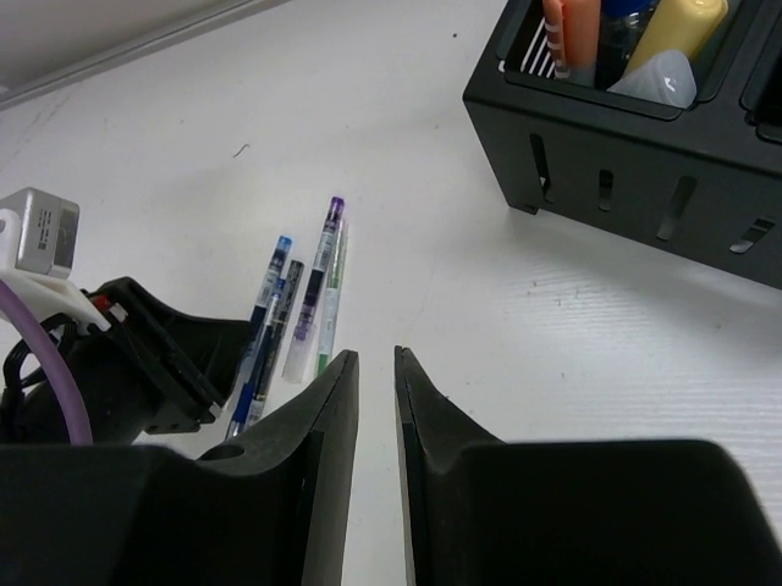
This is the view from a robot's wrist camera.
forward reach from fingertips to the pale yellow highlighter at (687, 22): 0.104 meters
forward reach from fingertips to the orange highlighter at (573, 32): 0.129 meters
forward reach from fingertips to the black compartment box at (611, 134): 0.079 meters
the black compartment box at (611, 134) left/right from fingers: right 0.087 meters
